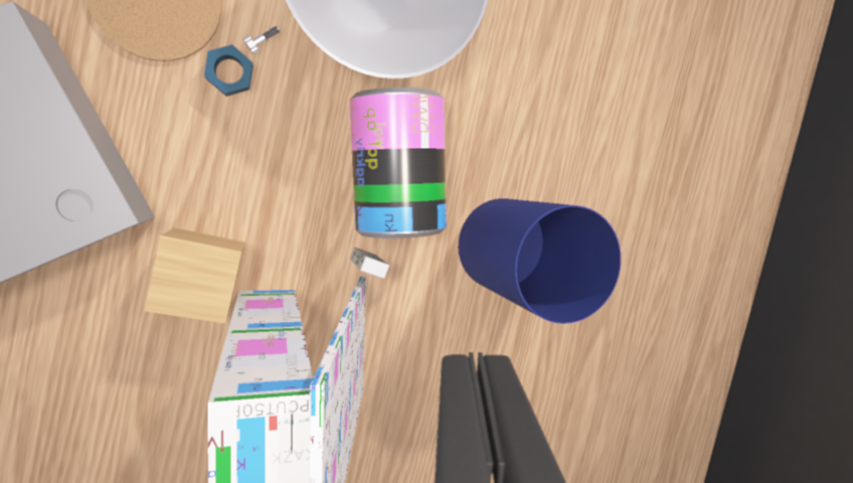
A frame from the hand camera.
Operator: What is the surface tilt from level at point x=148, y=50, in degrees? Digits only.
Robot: 0
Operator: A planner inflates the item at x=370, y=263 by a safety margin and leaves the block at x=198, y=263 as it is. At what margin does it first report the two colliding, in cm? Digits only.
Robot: 8.6
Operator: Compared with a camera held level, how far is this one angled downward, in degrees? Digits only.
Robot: 72
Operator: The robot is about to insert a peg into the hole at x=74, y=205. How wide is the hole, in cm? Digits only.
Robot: 2.1
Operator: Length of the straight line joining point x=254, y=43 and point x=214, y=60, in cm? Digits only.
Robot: 3.4
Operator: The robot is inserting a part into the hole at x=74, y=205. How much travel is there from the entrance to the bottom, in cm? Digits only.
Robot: 0.3
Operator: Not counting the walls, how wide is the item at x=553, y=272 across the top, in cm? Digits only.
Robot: 8.5
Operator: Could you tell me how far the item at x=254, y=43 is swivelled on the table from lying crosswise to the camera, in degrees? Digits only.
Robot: 34
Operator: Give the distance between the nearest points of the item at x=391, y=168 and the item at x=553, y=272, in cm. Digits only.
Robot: 3.0
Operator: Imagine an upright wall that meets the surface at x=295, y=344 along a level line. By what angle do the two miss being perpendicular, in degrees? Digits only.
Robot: 90
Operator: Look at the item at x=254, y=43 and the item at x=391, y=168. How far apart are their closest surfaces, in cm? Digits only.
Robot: 7.6
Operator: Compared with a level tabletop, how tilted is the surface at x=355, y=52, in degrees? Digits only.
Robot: 52
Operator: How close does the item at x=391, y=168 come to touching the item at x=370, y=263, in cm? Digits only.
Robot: 1.4
